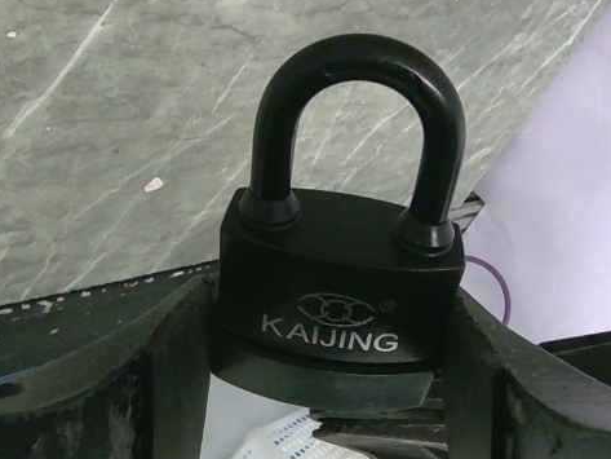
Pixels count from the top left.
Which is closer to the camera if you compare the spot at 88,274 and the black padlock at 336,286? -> That's the black padlock at 336,286.
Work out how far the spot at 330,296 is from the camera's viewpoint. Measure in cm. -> Depth: 12.1cm.
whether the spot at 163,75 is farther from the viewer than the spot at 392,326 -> Yes
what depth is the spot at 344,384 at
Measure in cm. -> Approximately 12.8cm.
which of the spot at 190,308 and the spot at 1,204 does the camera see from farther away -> the spot at 1,204
